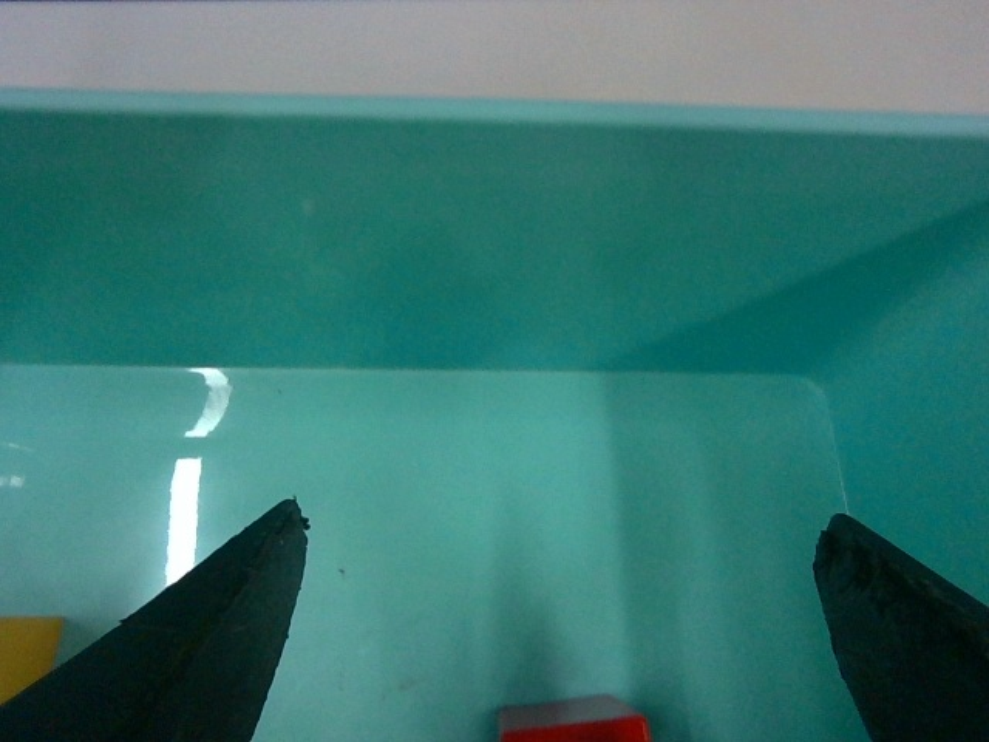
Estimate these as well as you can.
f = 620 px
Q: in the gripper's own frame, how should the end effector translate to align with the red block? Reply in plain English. The lateral and vertical move bringing the gripper in line with the red block is 0.6 cm right and 5.8 cm down.
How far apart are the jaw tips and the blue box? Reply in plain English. The separation between the fingertips and the blue box measures 6.4 cm.
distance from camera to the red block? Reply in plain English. From the look of it, the red block is 13.3 cm from the camera.
